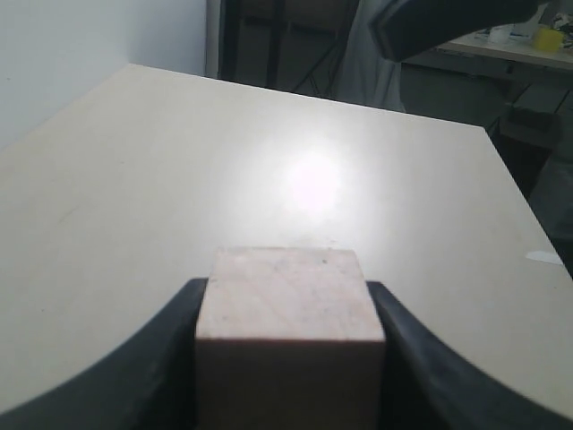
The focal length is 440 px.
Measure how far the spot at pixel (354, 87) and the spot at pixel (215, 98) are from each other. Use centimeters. Roughly 158.7 cm in a straight line.
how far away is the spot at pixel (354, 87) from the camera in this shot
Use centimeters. The spot at pixel (354, 87) sits about 224.4 cm away.
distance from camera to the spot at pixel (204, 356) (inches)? Around 3.4 in.
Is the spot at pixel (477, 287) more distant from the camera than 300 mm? yes
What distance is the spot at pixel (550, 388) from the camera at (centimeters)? Estimated at 37.2 cm.
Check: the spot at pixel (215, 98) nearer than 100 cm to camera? yes
